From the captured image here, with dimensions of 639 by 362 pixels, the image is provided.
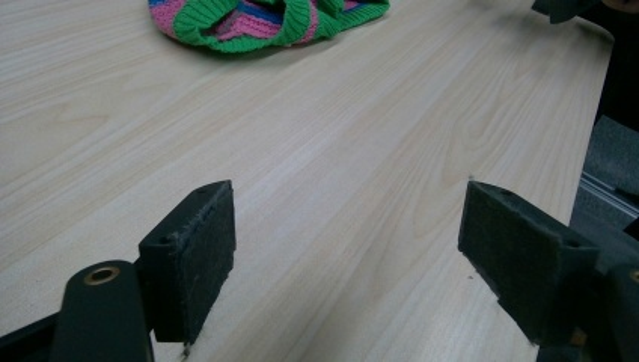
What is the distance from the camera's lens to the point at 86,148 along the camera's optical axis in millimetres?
164

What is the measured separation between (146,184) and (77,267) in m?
0.045

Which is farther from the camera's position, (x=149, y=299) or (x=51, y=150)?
(x=51, y=150)

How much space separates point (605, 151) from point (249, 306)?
64.86 inches

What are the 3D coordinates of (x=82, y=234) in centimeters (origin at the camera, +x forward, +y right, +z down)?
(13.8, -10.1, 2.3)

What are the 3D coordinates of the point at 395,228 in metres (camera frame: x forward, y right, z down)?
(0.166, 0.038, 0.024)

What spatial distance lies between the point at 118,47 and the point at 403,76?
19.8 centimetres

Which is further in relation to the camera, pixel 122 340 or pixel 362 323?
pixel 362 323

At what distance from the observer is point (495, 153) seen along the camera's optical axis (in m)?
0.212

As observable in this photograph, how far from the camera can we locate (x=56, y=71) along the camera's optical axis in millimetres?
191

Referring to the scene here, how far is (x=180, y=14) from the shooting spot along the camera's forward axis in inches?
8.16

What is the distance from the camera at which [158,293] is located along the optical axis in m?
0.066

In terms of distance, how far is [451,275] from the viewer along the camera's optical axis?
155mm

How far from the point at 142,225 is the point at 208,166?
1.67 inches

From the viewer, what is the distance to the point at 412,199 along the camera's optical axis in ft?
0.586

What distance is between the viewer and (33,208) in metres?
0.141

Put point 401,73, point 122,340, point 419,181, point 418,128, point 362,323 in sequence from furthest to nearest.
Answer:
point 401,73, point 418,128, point 419,181, point 362,323, point 122,340

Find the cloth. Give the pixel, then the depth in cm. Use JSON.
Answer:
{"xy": [256, 18], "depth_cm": 23.3}
